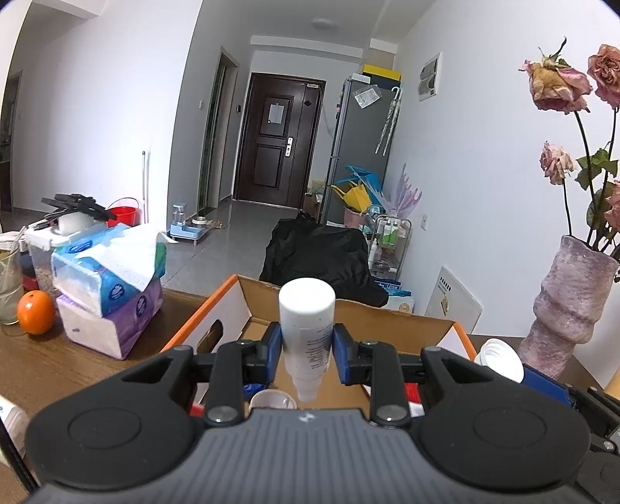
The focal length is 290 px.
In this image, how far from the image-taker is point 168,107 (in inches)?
82.85

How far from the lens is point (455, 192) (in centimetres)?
133.7

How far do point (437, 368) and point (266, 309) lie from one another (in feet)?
1.154

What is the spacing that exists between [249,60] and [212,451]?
487.0cm

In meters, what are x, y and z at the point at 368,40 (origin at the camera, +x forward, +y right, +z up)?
(2.925, 0.785, 2.822)

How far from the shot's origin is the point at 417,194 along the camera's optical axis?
1.866m

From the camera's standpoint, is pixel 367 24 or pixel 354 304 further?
pixel 367 24

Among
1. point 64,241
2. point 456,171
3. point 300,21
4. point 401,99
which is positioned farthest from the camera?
point 300,21

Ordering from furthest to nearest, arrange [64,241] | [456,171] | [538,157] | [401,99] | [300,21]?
[300,21]
[401,99]
[456,171]
[538,157]
[64,241]

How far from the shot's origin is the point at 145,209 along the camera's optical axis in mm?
2437

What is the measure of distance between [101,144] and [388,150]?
290.1 centimetres

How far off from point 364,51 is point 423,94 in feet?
7.068

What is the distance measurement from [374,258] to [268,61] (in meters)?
3.746

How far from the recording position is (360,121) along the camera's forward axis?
259.8 centimetres

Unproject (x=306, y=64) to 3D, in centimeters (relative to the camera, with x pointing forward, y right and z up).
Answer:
(378.6, -2.9, 300.6)

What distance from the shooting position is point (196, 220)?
285.3cm

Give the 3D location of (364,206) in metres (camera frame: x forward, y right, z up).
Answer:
(2.428, 0.478, 0.449)

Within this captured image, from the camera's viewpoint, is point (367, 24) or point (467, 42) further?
point (367, 24)

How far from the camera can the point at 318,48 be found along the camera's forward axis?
11.475 feet

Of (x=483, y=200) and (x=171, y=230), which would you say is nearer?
(x=483, y=200)

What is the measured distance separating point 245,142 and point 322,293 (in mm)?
4654

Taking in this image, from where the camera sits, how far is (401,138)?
2.359 metres

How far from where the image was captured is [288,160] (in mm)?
4404
